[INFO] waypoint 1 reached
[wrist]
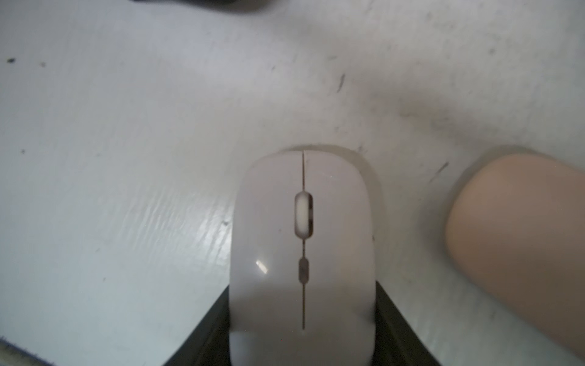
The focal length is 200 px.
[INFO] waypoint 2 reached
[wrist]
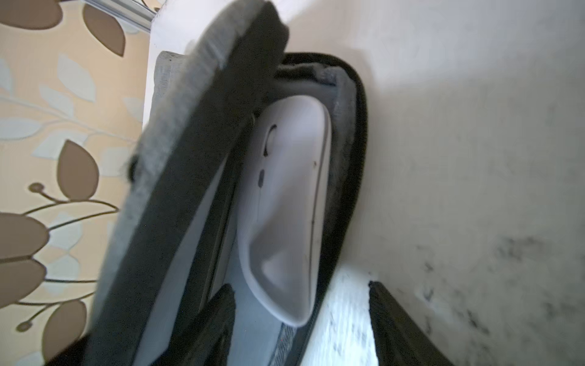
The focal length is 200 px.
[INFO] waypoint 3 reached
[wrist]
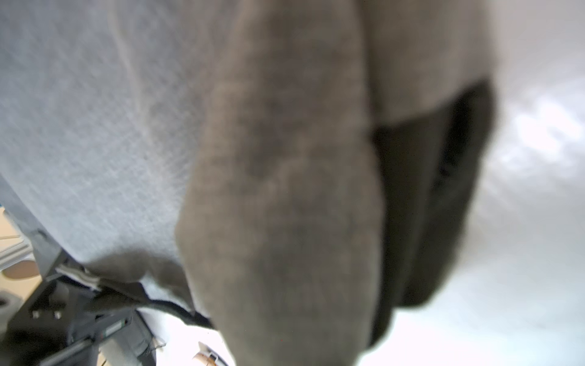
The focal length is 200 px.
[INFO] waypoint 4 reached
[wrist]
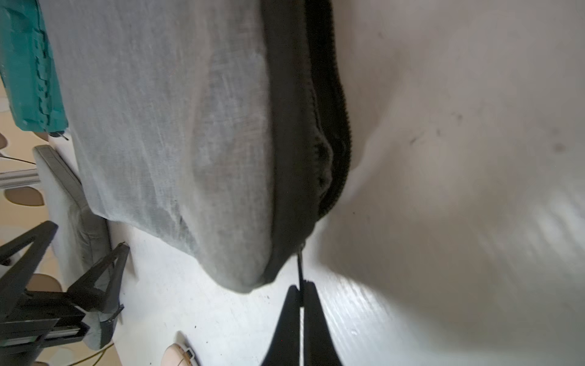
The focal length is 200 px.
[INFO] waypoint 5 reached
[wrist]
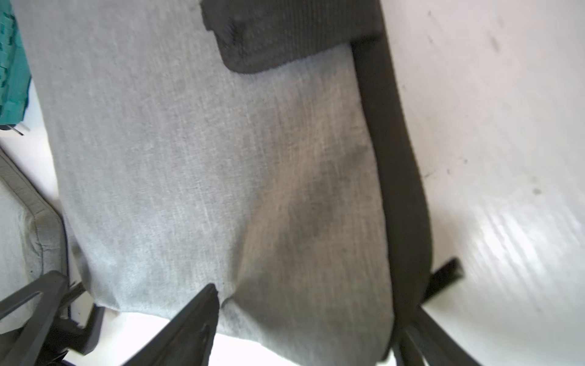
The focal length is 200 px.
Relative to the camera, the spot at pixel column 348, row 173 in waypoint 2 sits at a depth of 12 centimeters.
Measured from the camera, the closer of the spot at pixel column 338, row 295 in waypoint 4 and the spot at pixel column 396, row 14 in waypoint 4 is the spot at pixel column 396, row 14 in waypoint 4.
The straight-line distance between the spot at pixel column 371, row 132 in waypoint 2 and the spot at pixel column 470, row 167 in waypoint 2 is 5 centimeters.
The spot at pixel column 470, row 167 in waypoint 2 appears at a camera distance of 9 centimeters.
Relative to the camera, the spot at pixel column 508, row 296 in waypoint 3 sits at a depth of 7 centimeters.
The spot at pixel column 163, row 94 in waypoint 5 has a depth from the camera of 10 centimeters.
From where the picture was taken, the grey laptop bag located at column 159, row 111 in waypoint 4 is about 10 centimeters away.
